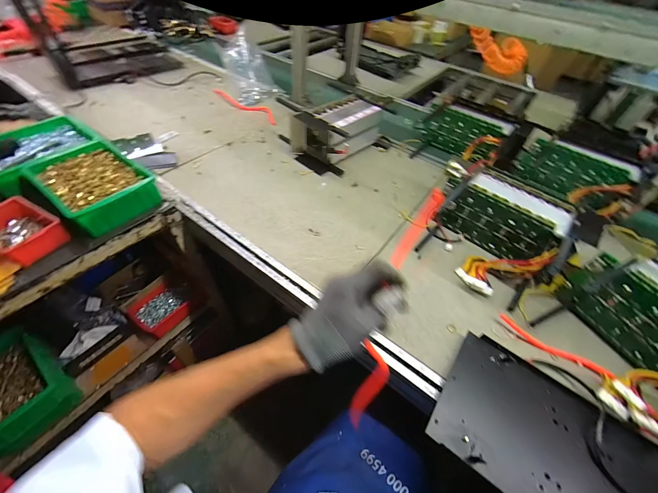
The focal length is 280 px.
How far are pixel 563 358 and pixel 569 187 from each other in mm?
518

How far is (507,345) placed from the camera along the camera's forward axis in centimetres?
51.6

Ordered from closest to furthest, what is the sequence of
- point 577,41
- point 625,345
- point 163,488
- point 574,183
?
point 625,345, point 577,41, point 574,183, point 163,488

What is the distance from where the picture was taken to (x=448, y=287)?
0.594 m

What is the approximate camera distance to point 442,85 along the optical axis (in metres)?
1.455

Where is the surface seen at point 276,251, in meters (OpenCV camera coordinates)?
(-0.117, 0.010, 0.622)

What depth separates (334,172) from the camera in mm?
805

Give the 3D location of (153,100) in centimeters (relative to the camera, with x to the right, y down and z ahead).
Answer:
(-64.6, -53.7, 101.8)

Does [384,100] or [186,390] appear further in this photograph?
[384,100]

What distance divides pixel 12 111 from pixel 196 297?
809mm

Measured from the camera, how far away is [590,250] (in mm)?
527

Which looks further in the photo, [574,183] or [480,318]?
[574,183]

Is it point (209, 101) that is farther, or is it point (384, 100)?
point (209, 101)

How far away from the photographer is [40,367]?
0.661 metres

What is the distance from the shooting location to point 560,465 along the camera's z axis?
39.6cm

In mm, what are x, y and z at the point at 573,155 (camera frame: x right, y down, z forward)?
(659, -246, 745)

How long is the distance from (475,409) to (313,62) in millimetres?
1401

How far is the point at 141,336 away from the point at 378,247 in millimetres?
781

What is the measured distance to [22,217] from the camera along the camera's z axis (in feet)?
1.922

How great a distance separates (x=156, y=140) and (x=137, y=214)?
358 millimetres

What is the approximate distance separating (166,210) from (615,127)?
58.83 inches

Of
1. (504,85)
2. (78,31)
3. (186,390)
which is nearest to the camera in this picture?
(186,390)

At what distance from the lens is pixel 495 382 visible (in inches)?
17.99
